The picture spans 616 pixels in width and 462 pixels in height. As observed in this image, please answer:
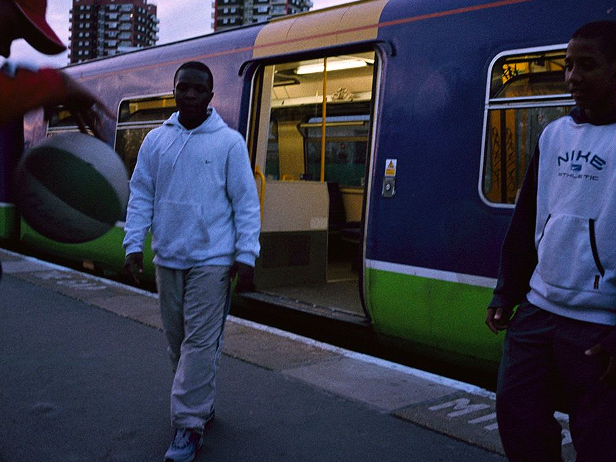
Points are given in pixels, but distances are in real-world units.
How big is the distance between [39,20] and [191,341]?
192 centimetres

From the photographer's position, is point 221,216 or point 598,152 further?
point 221,216

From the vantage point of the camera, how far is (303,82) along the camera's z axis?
9741mm

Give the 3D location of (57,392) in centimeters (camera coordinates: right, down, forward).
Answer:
(-150, 96, 428)

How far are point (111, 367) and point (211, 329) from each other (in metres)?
1.66

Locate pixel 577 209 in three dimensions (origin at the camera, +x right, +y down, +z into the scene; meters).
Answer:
(0.87, -0.07, 2.28)

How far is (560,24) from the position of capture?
447cm

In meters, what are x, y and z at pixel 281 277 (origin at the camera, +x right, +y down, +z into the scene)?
(-0.29, 0.50, 7.61)

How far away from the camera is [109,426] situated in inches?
148

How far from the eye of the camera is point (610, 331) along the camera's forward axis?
2.18m

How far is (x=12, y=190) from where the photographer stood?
2378mm

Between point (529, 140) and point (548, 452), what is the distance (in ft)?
8.84

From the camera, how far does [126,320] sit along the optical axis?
628 centimetres

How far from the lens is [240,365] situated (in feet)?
16.4

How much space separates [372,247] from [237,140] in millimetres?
2129

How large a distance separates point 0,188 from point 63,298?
5.22 metres

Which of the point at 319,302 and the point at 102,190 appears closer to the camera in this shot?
the point at 102,190

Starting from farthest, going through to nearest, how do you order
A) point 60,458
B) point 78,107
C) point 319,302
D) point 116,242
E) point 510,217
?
point 116,242
point 319,302
point 510,217
point 60,458
point 78,107

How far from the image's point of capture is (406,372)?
189 inches

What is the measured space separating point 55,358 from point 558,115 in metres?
3.78

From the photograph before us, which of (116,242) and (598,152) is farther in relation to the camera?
(116,242)

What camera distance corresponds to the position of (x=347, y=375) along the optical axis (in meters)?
4.77

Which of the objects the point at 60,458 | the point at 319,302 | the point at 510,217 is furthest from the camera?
the point at 319,302
